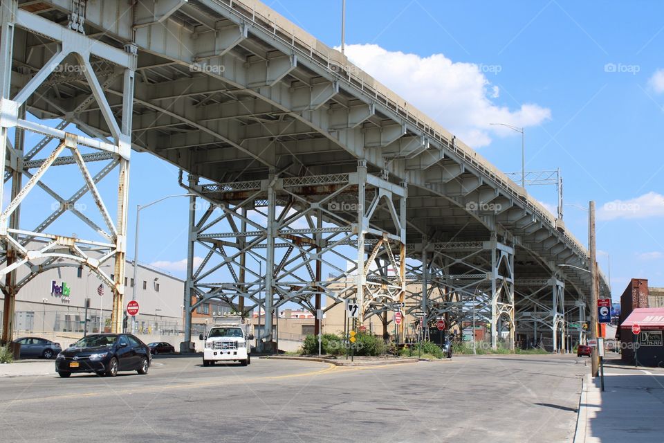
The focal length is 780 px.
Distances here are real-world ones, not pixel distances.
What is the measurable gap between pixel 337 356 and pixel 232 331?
26.9 ft

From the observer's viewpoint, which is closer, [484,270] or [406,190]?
[406,190]

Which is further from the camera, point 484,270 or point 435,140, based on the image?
point 484,270

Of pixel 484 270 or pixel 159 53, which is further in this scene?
pixel 484 270

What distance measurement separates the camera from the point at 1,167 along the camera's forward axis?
22.7 metres

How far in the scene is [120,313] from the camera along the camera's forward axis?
89.0 feet

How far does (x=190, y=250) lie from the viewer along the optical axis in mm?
50625

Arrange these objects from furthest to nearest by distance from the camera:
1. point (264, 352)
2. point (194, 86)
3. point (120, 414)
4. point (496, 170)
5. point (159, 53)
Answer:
point (496, 170), point (264, 352), point (194, 86), point (159, 53), point (120, 414)

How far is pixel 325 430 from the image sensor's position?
11883 millimetres

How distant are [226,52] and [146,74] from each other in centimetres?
586

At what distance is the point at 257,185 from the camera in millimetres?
48531

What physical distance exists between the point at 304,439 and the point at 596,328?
20878 mm

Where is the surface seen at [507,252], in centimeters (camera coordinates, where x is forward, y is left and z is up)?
(6919, -1556, -279)

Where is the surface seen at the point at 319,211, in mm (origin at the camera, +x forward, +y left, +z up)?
(49938, 775, 642)

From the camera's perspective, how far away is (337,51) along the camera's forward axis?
124 ft

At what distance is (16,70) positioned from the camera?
106ft

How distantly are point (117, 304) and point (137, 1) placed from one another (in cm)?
1114

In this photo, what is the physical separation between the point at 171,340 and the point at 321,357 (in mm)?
35996

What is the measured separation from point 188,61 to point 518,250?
179 ft

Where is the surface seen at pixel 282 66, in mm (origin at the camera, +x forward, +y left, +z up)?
(34688, 2200, 6909)

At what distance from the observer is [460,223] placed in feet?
226

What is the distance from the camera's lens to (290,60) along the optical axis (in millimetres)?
34250

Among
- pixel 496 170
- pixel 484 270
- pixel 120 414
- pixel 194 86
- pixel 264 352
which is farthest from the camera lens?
pixel 484 270
